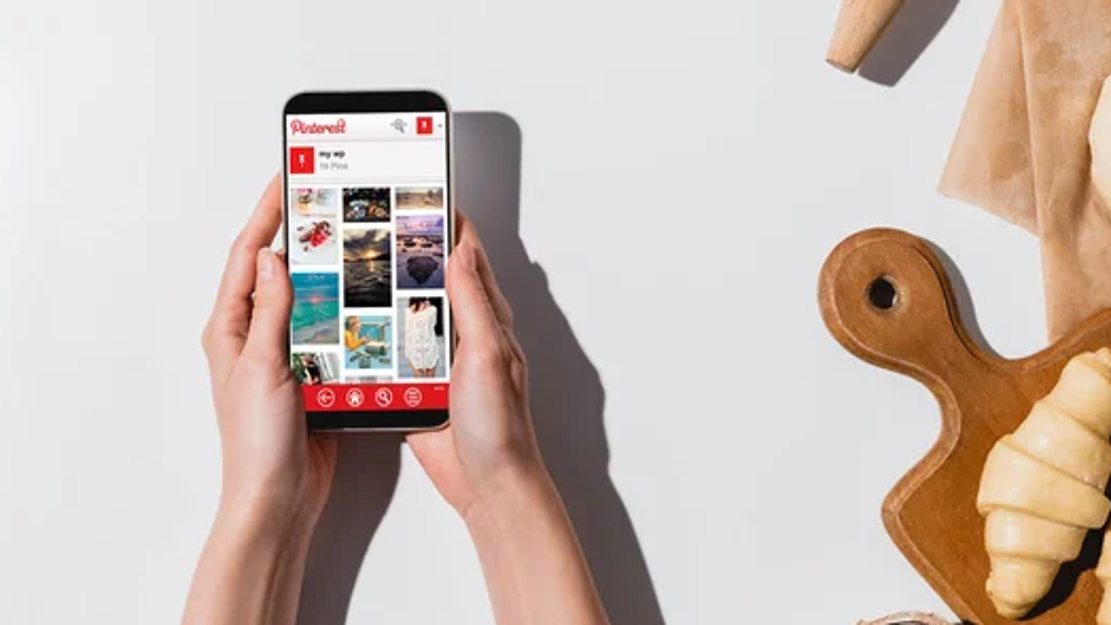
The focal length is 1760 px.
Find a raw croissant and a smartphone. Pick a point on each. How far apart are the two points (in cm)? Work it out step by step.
Raw croissant: at (1050, 481), depth ~ 75.5 cm
Smartphone: at (367, 257), depth ~ 76.7 cm
Gap across the image ~ 30.9 cm
Depth gap = 76.7 - 75.5 = 1.2 cm
Total distance = sqrt(gap across the image**2 + depth gap**2) = sqrt(30.9**2 + 1.2**2) = 30.9 cm
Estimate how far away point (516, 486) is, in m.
0.770
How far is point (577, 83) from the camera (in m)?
0.811
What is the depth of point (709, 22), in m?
0.814
